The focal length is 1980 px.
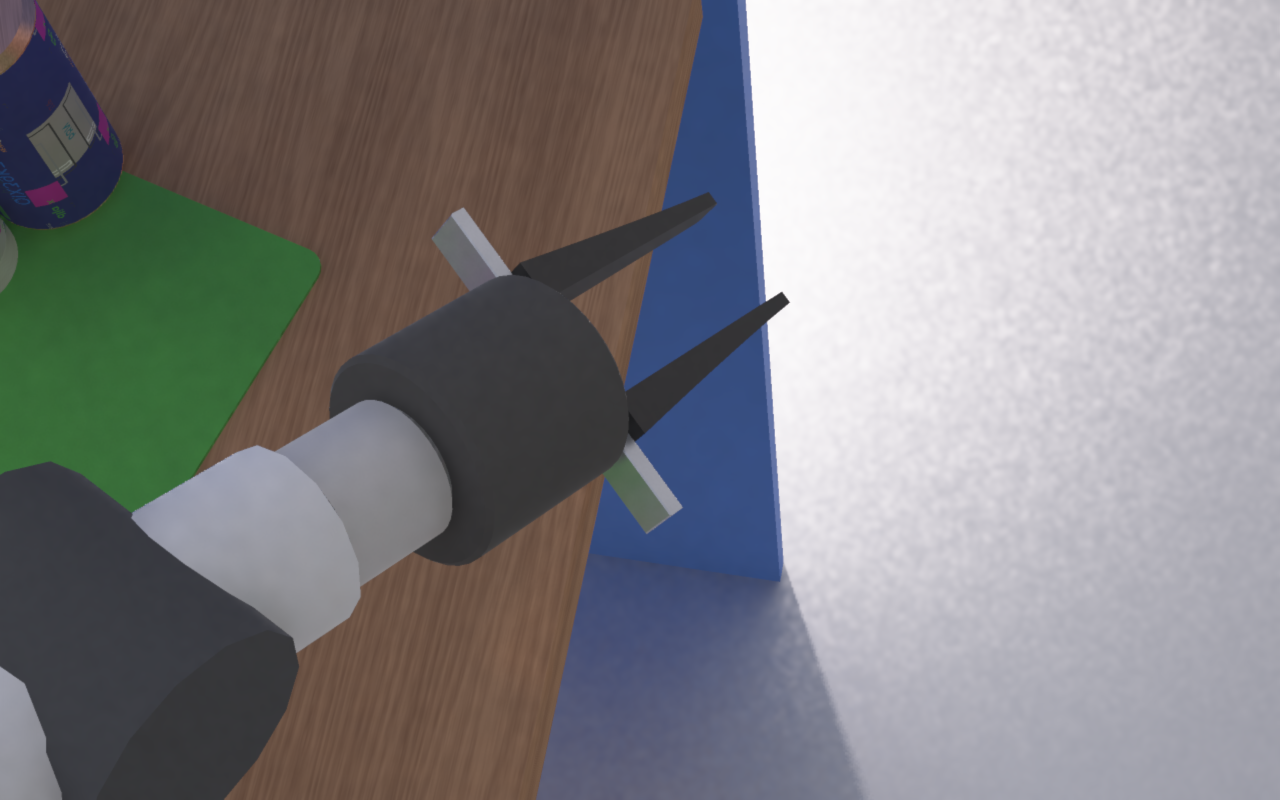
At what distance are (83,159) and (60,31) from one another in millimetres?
115

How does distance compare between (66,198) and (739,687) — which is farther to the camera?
(739,687)

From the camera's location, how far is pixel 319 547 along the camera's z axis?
536mm

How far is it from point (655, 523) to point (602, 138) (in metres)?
0.34

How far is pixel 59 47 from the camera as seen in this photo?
85.6 centimetres

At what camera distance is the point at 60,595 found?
0.49 metres

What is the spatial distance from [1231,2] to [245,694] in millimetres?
1752

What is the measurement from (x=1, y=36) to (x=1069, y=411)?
4.095ft

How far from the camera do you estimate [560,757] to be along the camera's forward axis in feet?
5.79

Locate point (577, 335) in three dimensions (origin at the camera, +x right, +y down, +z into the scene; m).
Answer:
(-0.019, -0.019, 0.596)

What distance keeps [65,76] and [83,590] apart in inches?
16.89

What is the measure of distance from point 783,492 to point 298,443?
1.31m

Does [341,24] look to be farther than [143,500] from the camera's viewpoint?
Yes

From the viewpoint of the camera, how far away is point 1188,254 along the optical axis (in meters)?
1.92

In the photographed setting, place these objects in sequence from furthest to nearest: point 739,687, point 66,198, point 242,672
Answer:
1. point 739,687
2. point 66,198
3. point 242,672

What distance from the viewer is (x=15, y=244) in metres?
0.92

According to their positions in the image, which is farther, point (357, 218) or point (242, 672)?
point (357, 218)

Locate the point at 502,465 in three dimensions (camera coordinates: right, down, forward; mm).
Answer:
(-40, 19, 570)

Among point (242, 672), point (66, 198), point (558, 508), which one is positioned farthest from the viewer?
point (66, 198)

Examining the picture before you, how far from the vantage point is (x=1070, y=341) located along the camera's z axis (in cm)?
189.2

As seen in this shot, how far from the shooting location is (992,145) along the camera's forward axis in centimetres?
199.1

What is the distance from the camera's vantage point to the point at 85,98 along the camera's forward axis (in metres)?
0.88

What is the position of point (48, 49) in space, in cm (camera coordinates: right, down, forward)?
(-25.2, -14.9, 84.1)
